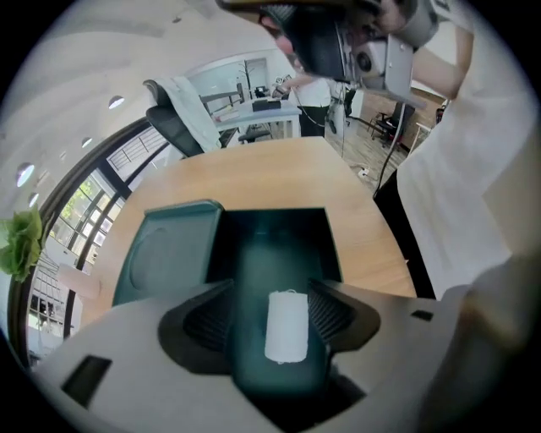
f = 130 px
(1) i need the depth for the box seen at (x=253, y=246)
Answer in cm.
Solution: The depth is 18.2 cm.
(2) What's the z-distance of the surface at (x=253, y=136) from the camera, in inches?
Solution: Around 33.6 in.
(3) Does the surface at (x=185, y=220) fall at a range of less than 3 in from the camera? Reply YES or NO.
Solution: NO
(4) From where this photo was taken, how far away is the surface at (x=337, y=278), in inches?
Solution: Around 4.1 in.
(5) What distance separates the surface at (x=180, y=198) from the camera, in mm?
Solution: The depth is 285 mm.
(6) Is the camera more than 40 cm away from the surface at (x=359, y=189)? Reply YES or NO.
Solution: NO
